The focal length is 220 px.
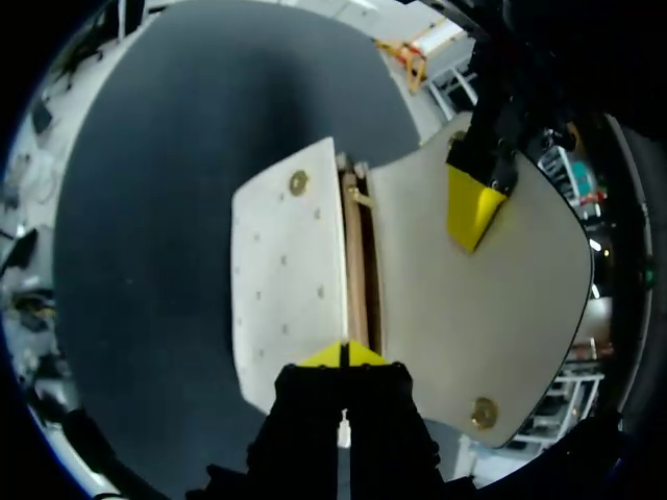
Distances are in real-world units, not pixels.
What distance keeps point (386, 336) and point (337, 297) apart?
51mm

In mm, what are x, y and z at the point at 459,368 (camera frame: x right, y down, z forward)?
(65, 62, 102)

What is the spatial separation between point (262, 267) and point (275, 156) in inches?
6.65

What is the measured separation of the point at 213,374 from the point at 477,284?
24.4 cm

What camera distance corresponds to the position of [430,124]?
219.9cm

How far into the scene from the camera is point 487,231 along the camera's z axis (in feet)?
0.304

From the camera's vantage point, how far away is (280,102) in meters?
0.268

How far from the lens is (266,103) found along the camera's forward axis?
0.833ft

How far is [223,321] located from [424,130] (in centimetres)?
260.5

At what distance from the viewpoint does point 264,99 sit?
0.252 metres

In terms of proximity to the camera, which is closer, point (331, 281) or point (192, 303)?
point (331, 281)

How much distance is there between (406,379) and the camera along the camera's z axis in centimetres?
7.0

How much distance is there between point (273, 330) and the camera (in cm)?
14.5

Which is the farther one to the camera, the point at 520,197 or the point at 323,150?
the point at 323,150

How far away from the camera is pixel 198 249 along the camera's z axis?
192 mm

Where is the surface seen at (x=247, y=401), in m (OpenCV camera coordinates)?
(-0.107, 0.158, 0.191)

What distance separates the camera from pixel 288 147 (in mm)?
266

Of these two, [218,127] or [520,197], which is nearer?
[520,197]

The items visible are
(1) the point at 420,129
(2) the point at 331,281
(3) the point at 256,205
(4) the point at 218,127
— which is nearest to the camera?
(2) the point at 331,281

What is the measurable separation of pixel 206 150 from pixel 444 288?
0.278 meters

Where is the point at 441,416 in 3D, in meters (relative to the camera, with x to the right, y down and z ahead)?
(0.062, 0.100, 0.104)

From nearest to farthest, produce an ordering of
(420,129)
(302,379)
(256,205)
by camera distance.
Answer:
(302,379) → (256,205) → (420,129)

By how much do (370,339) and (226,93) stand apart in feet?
1.167
